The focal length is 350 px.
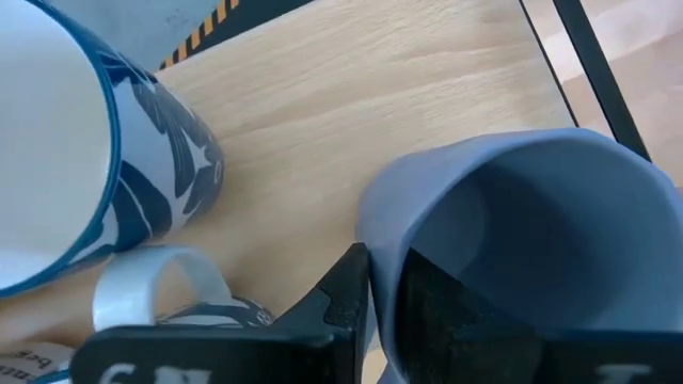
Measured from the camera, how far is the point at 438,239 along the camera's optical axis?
0.561ft

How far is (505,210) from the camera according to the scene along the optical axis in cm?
15.7

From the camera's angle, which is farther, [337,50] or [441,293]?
[337,50]

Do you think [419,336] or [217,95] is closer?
[419,336]

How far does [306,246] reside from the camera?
196 mm

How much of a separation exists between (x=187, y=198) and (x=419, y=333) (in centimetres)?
10.5

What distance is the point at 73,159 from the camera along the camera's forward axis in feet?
0.29

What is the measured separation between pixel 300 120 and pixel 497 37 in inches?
4.81

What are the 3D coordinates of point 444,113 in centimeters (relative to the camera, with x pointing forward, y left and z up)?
(19.6, -5.7, 4.7)

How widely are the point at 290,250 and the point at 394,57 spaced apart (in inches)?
4.91

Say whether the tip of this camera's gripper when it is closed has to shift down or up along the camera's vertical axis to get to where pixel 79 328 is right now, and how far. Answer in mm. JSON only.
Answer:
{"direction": "down", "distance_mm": 57}

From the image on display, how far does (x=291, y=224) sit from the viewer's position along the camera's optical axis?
7.73 inches

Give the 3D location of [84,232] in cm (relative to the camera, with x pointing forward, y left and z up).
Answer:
(8.8, 6.7, -0.9)

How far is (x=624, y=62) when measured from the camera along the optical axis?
13.53 inches

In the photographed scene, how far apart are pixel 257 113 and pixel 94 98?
0.11m

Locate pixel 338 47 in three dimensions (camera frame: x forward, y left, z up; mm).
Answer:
(196, 3, 84)

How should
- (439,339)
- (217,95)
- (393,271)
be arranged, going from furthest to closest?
1. (217,95)
2. (393,271)
3. (439,339)

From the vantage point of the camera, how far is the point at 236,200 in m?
0.20

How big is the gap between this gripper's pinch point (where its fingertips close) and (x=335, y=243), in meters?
0.09

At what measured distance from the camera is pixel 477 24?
0.20 metres

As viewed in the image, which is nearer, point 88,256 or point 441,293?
point 441,293

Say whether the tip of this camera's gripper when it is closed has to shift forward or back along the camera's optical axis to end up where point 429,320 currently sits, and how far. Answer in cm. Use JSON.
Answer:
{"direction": "back", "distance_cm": 4.1}

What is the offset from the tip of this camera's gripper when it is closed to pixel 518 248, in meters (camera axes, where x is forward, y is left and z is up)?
(0.044, -0.067, -0.004)

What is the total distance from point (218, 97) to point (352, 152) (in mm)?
82

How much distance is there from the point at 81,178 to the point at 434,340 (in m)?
0.09

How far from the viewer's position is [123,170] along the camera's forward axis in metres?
0.09

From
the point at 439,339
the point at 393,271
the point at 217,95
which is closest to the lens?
the point at 439,339
